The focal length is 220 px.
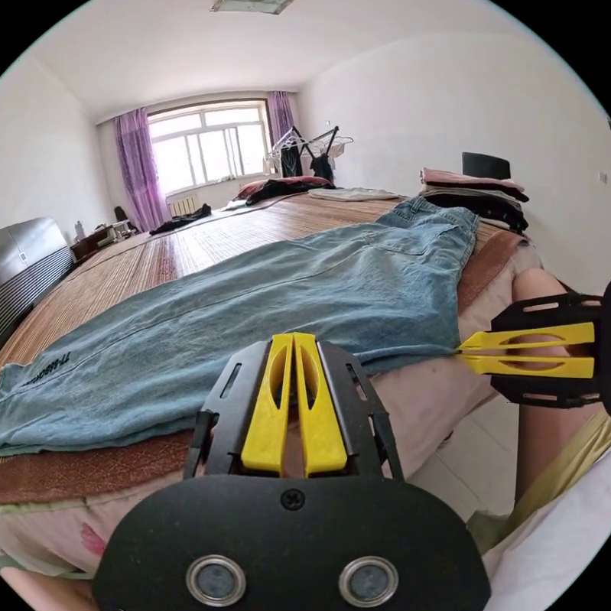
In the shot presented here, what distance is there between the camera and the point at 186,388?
204 millimetres

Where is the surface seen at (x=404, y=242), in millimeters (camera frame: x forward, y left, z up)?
(521, -253, 166)

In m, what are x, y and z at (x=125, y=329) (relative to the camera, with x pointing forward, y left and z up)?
(0.296, 0.309, -0.030)

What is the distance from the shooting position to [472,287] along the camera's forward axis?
1.222 feet

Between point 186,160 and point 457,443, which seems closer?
point 457,443

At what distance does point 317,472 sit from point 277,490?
1.9cm

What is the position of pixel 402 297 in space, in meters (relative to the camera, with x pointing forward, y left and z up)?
(0.333, -0.155, 0.016)

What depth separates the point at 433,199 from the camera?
0.909 metres

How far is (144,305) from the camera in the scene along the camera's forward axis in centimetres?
36.7

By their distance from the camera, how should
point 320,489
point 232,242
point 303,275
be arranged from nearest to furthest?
point 320,489
point 303,275
point 232,242

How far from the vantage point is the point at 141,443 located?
0.159 meters

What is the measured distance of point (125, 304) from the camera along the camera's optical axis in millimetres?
374

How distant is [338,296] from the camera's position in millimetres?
355

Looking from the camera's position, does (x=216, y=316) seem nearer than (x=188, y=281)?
Yes

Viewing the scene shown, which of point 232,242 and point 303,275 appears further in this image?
point 232,242

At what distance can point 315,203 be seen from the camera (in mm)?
1226

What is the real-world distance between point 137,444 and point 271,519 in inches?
9.07

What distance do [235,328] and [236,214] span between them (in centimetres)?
128.8

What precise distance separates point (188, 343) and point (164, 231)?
61.15 inches

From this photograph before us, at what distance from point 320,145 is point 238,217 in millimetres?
2972

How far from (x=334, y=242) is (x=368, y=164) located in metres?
3.539

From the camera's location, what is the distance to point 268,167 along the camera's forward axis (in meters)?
4.301

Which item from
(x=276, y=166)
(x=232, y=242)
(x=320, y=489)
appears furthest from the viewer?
(x=276, y=166)
